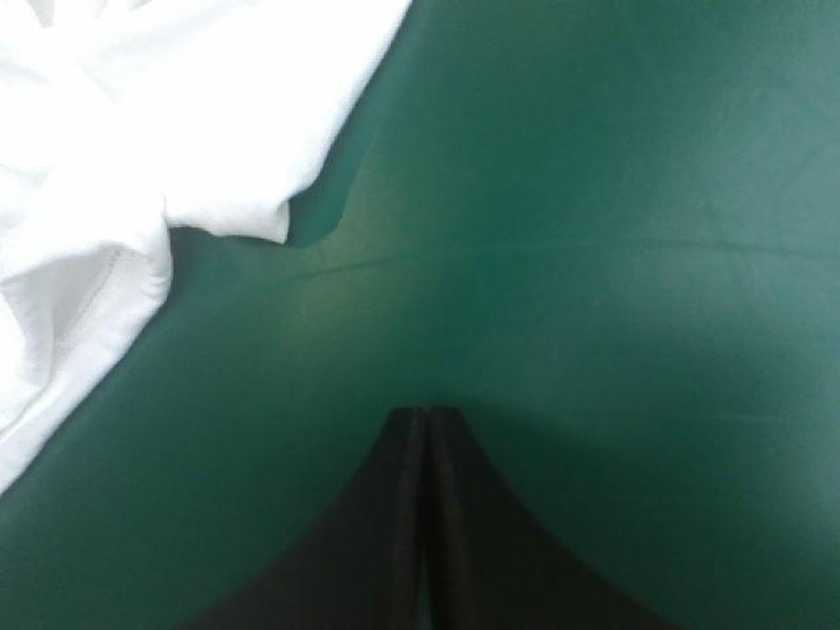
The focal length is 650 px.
Need the left-right offset of the cloth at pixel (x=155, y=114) wrt the fingertips.
a: 6.5cm left
b: 6.5cm right
Answer: a
State the up/down offset of the cloth from the gripper's pointing line in the tool frame.
a: 5.6cm down
b: 5.6cm up
Answer: b
I'd like the distance from the camera to the cloth.
a: 52.0cm
b: 15.7cm
c: 28.6cm
d: 8.6cm
Answer: b
